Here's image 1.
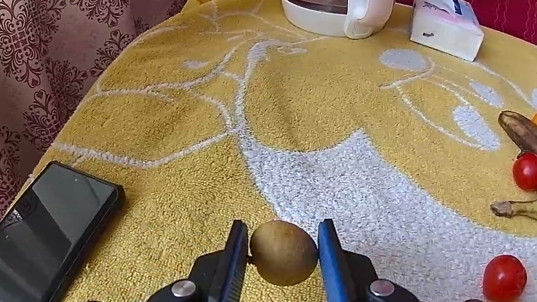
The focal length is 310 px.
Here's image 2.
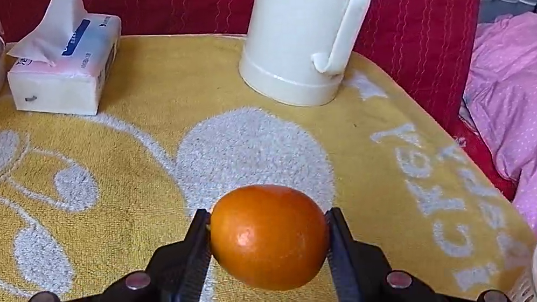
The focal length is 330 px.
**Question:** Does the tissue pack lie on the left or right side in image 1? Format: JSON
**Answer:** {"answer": "right"}

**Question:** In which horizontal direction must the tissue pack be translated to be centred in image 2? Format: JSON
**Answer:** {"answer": "right"}

